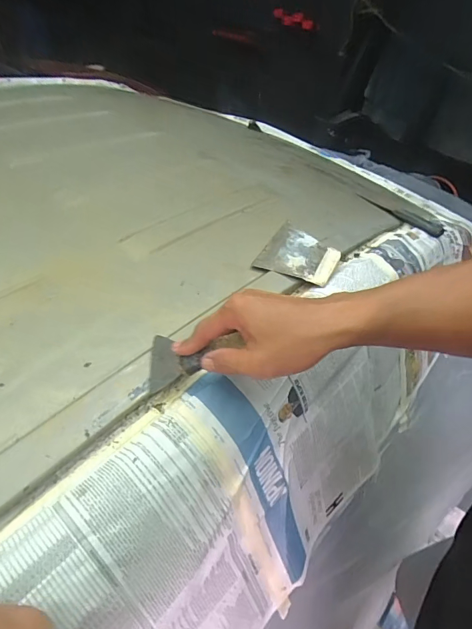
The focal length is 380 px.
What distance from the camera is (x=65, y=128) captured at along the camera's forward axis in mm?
767

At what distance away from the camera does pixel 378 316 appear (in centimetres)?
30.6

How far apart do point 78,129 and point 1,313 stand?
1.701ft

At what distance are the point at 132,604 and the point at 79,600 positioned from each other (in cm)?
4.0

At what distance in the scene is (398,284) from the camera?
0.332 metres

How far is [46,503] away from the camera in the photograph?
30.4cm

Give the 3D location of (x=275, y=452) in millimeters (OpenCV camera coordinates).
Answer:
(40, 142, 394)

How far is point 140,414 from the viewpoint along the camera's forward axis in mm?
366

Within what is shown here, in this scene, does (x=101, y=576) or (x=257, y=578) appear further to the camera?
(x=257, y=578)

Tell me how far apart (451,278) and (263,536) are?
12.18 inches

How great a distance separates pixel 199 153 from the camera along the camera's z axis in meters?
0.735

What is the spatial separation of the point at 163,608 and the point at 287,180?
2.251 feet

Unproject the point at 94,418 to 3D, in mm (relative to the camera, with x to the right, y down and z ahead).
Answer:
(-128, 94, 345)

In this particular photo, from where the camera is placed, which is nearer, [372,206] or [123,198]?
[123,198]

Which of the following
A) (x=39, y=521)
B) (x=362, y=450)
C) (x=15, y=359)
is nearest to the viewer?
(x=39, y=521)

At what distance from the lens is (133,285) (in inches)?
17.87

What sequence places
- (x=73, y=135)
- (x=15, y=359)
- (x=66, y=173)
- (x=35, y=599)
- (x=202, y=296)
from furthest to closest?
(x=73, y=135)
(x=66, y=173)
(x=202, y=296)
(x=15, y=359)
(x=35, y=599)

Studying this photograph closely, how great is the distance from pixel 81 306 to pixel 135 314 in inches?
2.33

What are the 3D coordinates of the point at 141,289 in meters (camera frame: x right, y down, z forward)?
(-0.112, -0.030, 0.453)

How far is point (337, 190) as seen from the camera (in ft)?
2.565

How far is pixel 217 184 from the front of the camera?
0.655 metres

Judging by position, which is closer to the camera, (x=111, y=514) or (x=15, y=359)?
(x=111, y=514)

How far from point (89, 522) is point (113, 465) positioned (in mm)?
45
